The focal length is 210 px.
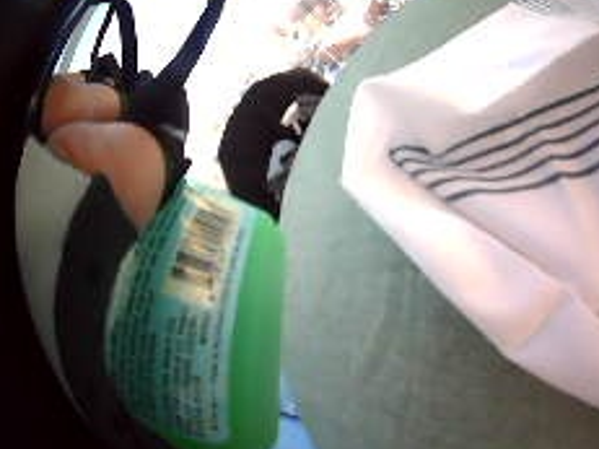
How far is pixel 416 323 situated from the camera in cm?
11.2

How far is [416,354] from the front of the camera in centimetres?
10.5

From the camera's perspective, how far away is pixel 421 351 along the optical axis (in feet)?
0.338

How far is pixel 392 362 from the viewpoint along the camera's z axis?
0.116 metres
